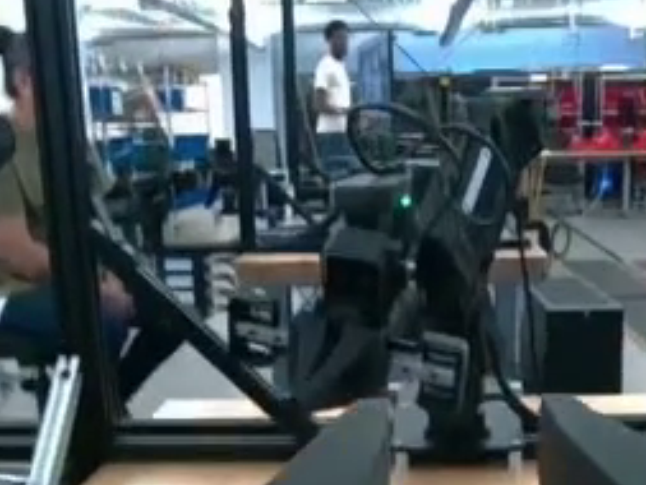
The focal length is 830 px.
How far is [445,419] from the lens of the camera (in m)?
0.776

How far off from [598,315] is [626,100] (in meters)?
3.234

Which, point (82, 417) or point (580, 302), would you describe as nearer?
point (82, 417)

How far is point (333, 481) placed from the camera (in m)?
0.076

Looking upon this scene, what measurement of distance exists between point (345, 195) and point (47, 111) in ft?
1.017

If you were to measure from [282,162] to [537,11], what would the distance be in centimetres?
303.8

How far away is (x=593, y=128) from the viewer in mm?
5256

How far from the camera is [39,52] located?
77.1 cm

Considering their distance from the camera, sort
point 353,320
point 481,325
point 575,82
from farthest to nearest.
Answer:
point 575,82 → point 481,325 → point 353,320

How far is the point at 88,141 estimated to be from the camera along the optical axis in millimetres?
794

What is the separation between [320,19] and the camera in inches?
193.75

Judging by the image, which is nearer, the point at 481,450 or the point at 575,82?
the point at 481,450

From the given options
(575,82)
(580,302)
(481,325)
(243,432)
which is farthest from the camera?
(575,82)

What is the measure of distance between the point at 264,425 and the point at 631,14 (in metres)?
4.920

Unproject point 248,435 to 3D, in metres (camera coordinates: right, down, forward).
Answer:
(-0.072, 0.192, 0.820)

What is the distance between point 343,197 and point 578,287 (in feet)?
7.712

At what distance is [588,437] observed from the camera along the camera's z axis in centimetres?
8.6

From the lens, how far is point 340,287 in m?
0.596

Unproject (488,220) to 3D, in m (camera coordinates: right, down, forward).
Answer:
(0.152, -0.019, 0.739)

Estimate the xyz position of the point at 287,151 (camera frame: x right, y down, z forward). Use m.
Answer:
(-0.106, -0.286, 2.686)

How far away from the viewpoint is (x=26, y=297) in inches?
89.39

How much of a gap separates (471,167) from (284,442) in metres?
0.319
